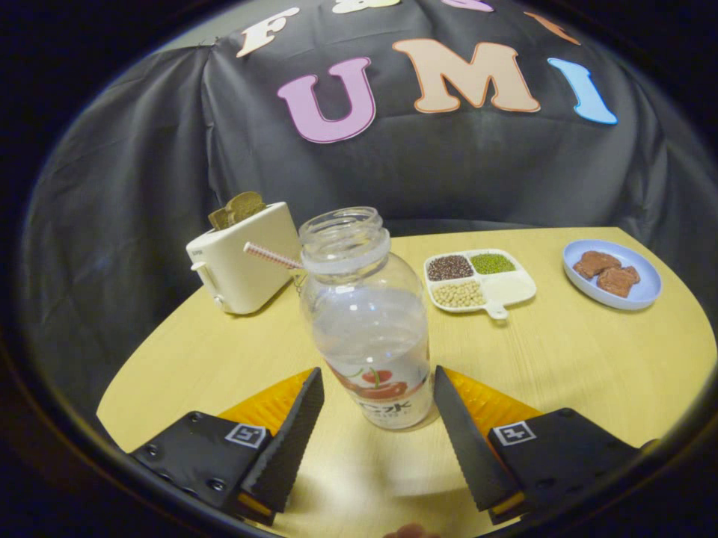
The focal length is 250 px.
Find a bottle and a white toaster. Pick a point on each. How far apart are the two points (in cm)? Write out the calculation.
Bottle: at (361, 294), depth ≈ 10.3 cm
White toaster: at (241, 279), depth ≈ 35.1 cm
Gap across the image ≈ 22.4 cm
Depth gap = 35.1 - 10.3 = 24.8 cm
Total distance = √(gap across the image² + depth gap²) = √(22.4² + 24.8²) = 33.4 cm
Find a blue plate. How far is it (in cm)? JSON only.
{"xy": [571, 255], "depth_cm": 34.5}
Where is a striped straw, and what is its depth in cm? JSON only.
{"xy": [251, 249], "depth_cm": 25.5}
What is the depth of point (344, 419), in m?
0.191
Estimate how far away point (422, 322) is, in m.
0.119
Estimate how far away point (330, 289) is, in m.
0.103
